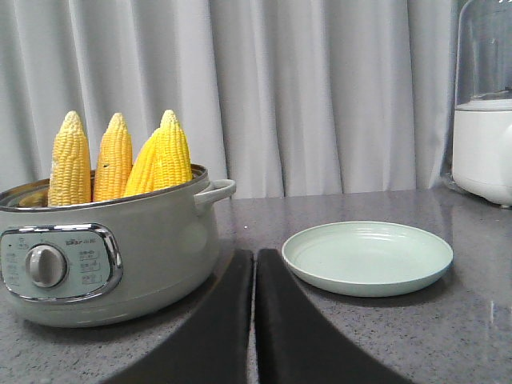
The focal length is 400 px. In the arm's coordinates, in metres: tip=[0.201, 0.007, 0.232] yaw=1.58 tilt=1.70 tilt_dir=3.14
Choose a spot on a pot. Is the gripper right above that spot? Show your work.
Pot: pixel (100, 263)
Going straight down, the gripper lands: below the image
Gap right in the image ≈ -0.149 m
Gap up in the image ≈ 0.229 m
Image right, in the arm's axes = (cos(yaw), sin(yaw)) = (cos(1.58), sin(1.58)) = (-0.009, 1.000)
Image up, in the arm's axes = (-sin(yaw), cos(yaw)) = (-1.000, -0.009)
Move = gap right × image right + gap up × image up = -0.149 × (-0.009, 1.000) + 0.229 × (-1.000, -0.009) = (-0.228, -0.151) m
Target = tip + move = (0.201, 0.007) + (-0.228, -0.151) = (-0.027, -0.144) m
Length of the move = √((-0.228)² + (-0.151)²) = 0.273 m
Lined up (within 0.02 m)? 0.273 ≥ 0.02, so no
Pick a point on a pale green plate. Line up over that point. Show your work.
Pale green plate: pixel (374, 259)
Going straight down, the gripper lands: below the image
Gap right in the image ≈ 0.136 m
Gap up in the image ≈ 0.351 m
Image right, in the arm's axes = (cos(yaw), sin(yaw)) = (cos(1.58), sin(1.58)) = (-0.009, 1.000)
Image up, in the arm's axes = (-sin(yaw), cos(yaw)) = (-1.000, -0.009)
Move = gap right × image right + gap up × image up = 0.136 × (-0.009, 1.000) + 0.351 × (-1.000, -0.009) = (-0.352, 0.133) m
Target = tip + move = (0.201, 0.007) + (-0.352, 0.133) = (-0.151, 0.140) m
Length of the move = √((-0.352)² + 0.133²) = 0.376 m
Lined up already (within 0.02 m)? 0.376 ≥ 0.02, so no
